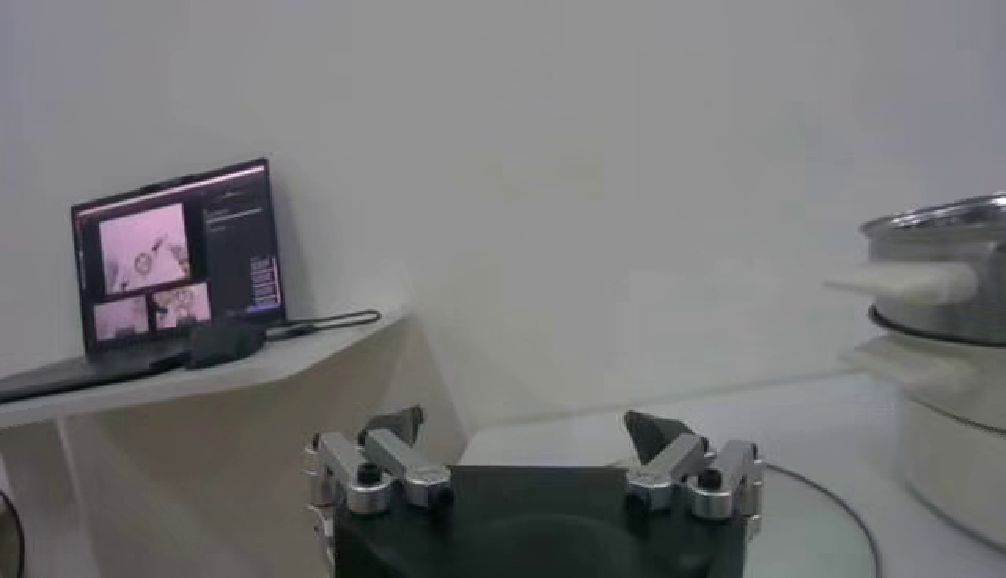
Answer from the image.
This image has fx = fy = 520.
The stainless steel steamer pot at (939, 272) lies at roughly 31.5 cm from the camera.
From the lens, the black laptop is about 79.4 cm away.
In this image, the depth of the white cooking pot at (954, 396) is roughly 34.0 cm.
